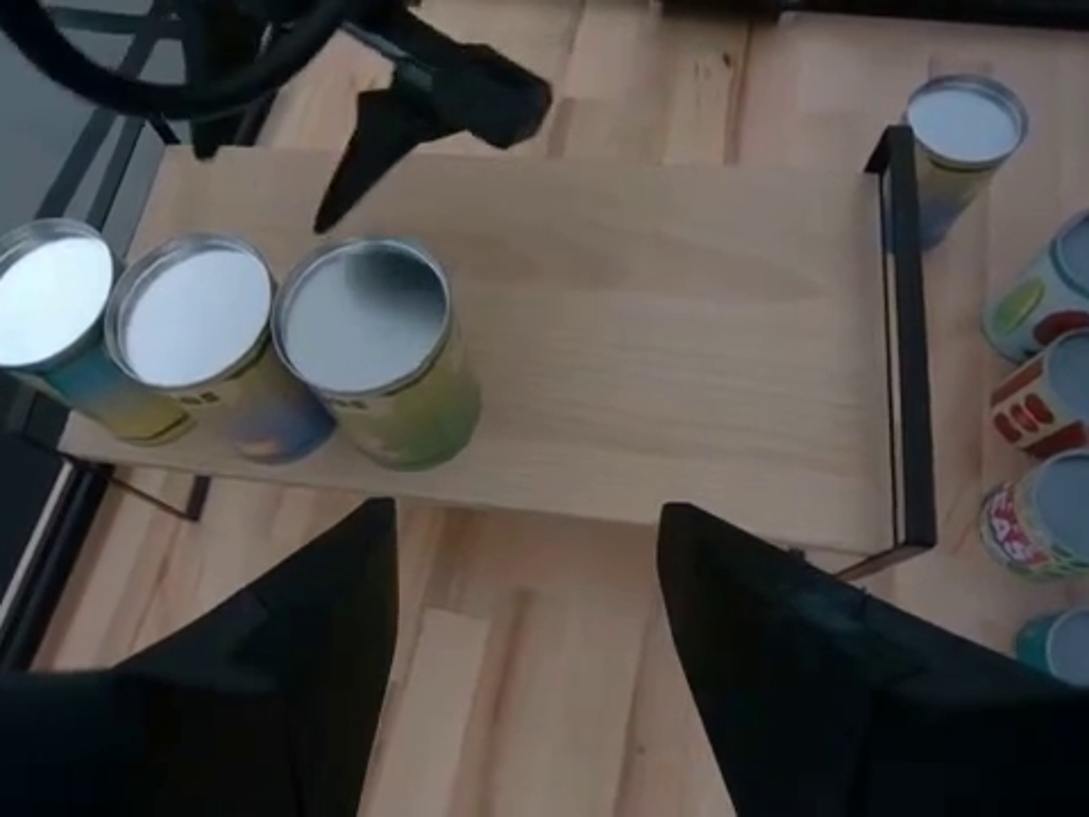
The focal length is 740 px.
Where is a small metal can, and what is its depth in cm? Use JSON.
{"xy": [187, 318], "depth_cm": 28.1}
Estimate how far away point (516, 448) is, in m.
0.345
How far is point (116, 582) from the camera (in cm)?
50.5
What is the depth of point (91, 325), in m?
0.281
